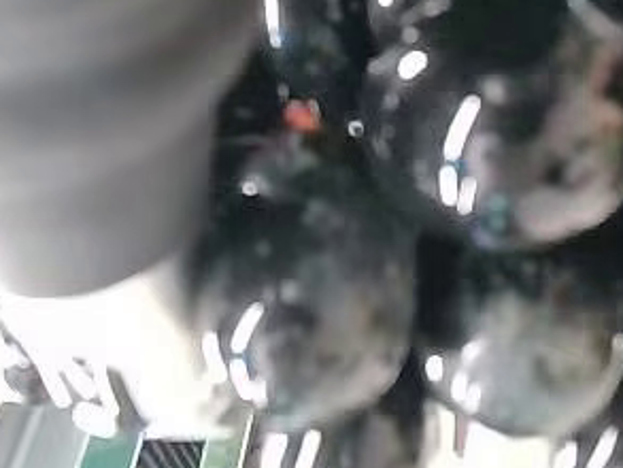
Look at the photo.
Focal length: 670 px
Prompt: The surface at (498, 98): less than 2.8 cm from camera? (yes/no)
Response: No.

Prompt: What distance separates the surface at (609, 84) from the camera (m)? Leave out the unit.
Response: 0.062

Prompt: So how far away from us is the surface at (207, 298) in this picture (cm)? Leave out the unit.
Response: 7.4

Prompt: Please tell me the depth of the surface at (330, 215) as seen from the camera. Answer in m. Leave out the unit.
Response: 0.071

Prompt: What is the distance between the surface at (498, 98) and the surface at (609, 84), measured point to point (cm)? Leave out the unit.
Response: 1.0

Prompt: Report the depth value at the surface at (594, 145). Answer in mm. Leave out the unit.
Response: 63

